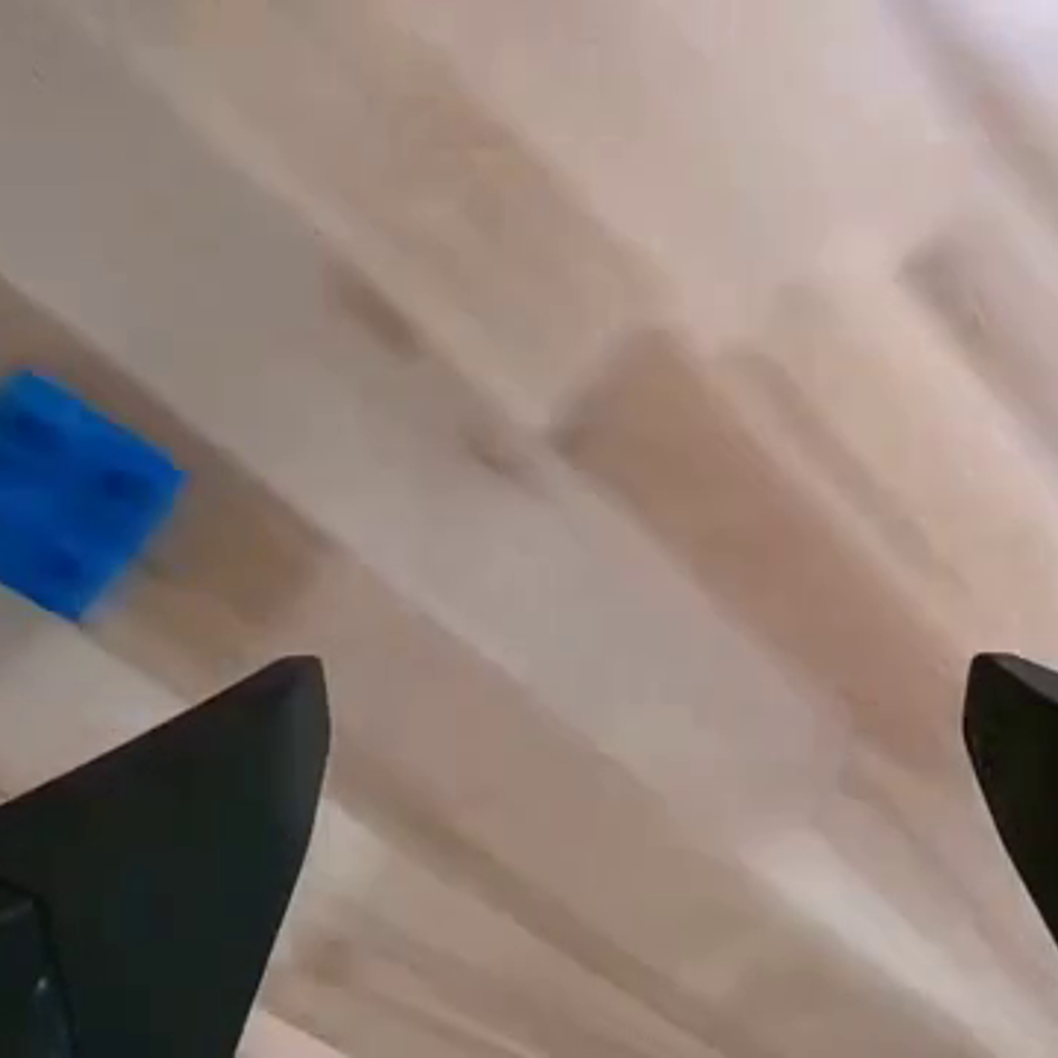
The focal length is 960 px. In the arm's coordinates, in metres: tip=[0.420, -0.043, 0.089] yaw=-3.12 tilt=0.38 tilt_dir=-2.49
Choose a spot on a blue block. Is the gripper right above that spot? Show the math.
Blue block: pixel (51, 489)
Going straight down, the gripper lands at: (470, 555)
Gap right in the image ≈ -0.076 m
Gap up in the image ≈ 0.018 m
Image right, in the arm's axes = (cos(yaw), sin(yaw)) = (cos(-3.12), sin(-3.12)) = (-1.000, -0.022)
Image up, in the arm's axes = (-sin(yaw), cos(yaw)) = (0.022, -1.000)
Move = gap right × image right + gap up × image up = -0.076 × (-1.000, -0.022) + 0.018 × (0.022, -1.000) = (0.076, -0.016) m
Target = tip + move = (0.420, -0.043) + (0.076, -0.016) = (0.496, -0.059) m
Length of the move = √(0.076² + (-0.016)²) = 0.078 m
Lined up (within 0.02 m)? 0.078 ≥ 0.02, so no
